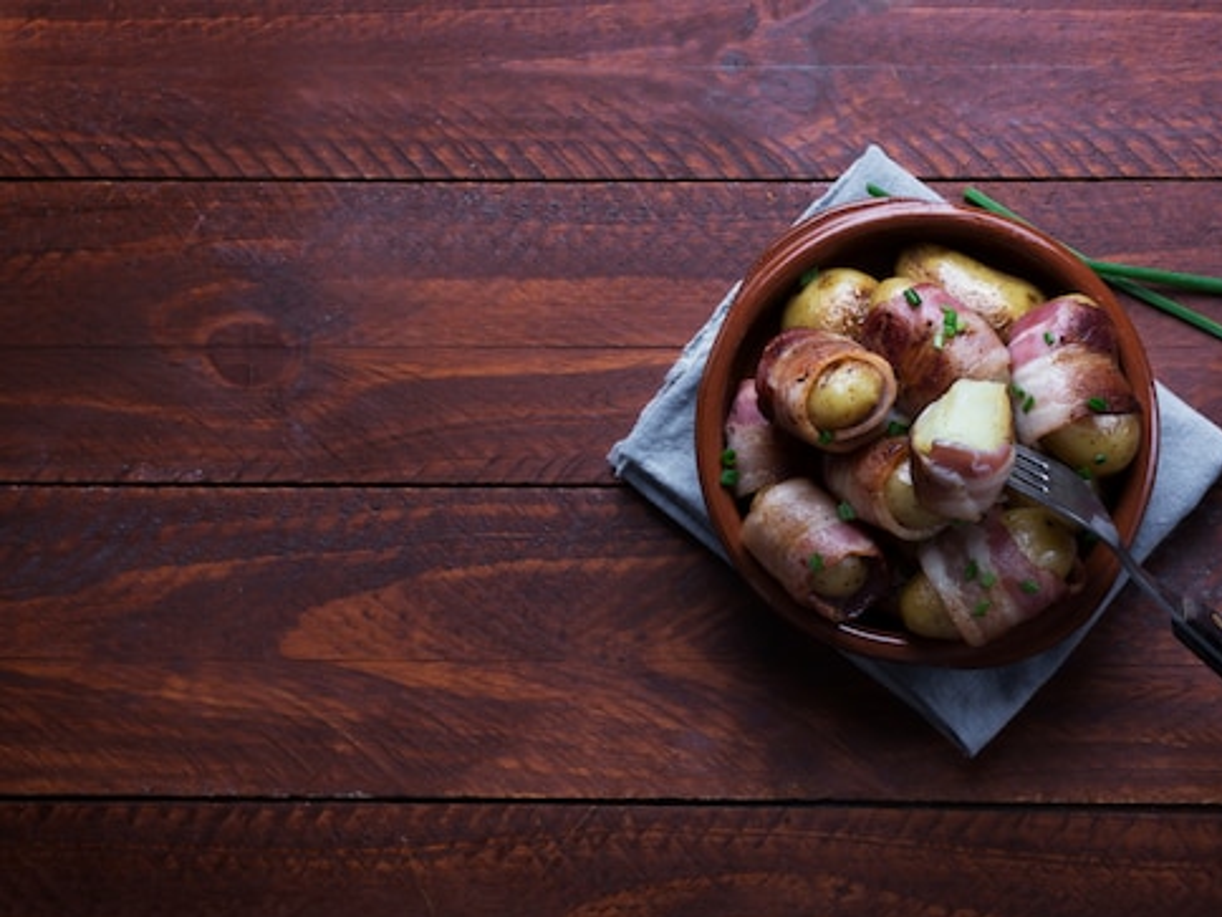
Find out if the spot at pixel (556, 284) is farther than 500 millimeters from the camera
Yes or no?

Yes

How far is the baby potato near (970, 284) from me, looking through this camera? Answer in a sentence.

The camera's distance to the baby potato near (970, 284) comes out to 814 millimeters.

For this image, determine the depth of the brown ceramic bowl. Answer in a sentence.

The camera's distance to the brown ceramic bowl comes out to 835 millimeters.

Along the viewing direction, how far away is the gray cloth napkin? Tell me briefly.

The gray cloth napkin sits 860 millimeters from the camera.

Where along the depth axis is the green onion near (1175, 281), counting from the camera? Answer in a sentence.

The estimated depth of the green onion near (1175, 281) from the camera is 884 millimeters.

Given the bacon-wrapped potato near (1071, 385) and the spot at pixel (531, 463), return the one farther from the camera. Answer in a sentence.

Between the bacon-wrapped potato near (1071, 385) and the spot at pixel (531, 463), the more distant from the lens is the spot at pixel (531, 463).

